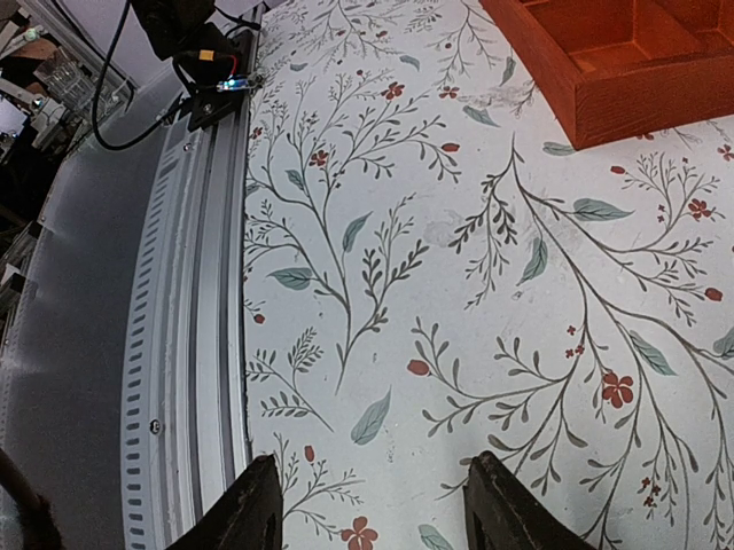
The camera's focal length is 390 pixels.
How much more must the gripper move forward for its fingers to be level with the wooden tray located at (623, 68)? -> Only counting the approach direction, the wooden tray located at (623, 68) is forward of the fingertip plane by 11.1 centimeters.
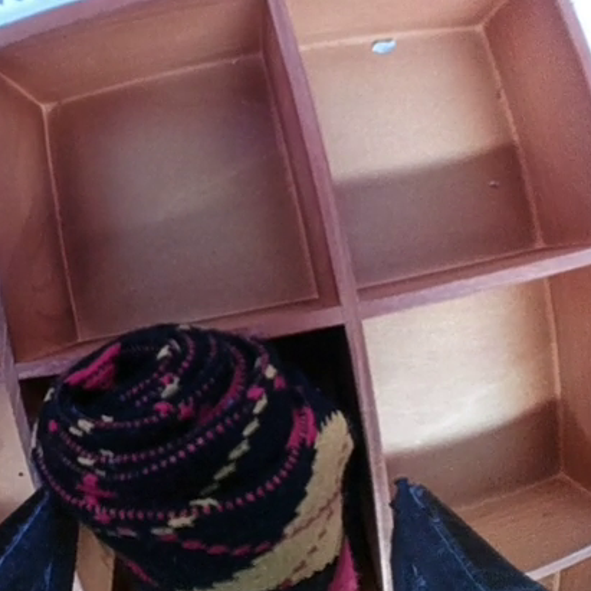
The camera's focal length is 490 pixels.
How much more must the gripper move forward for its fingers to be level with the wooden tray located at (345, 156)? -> Only counting the approach direction, the wooden tray located at (345, 156) is forward of the fingertip plane by 9.4 centimeters.
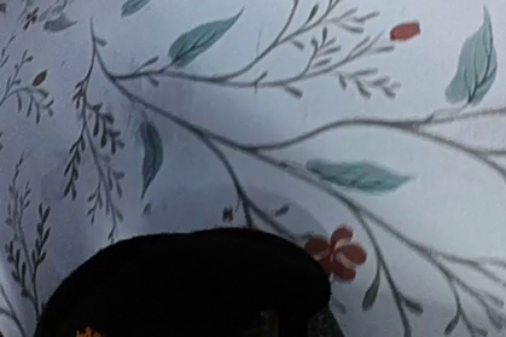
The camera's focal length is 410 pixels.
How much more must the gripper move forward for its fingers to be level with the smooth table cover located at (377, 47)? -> Only counting the approach direction, the smooth table cover located at (377, 47) is forward of the fingertip plane by 5.4 centimeters.
